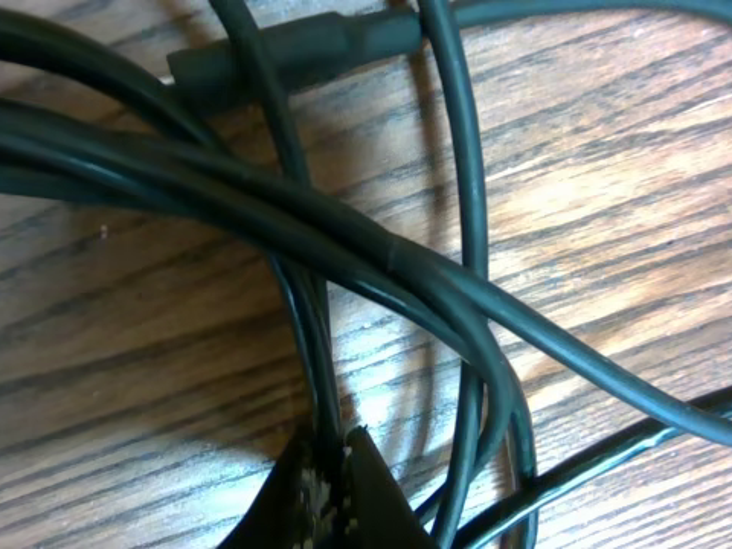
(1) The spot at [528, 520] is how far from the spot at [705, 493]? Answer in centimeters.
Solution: 5.3 centimeters
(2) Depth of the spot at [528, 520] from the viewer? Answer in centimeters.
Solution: 11.4 centimeters
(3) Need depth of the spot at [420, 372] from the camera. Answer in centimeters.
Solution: 9.7 centimeters
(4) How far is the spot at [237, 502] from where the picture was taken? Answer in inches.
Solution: 3.8 inches
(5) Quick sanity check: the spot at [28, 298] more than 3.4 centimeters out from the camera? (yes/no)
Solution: yes
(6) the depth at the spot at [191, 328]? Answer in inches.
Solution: 3.3 inches
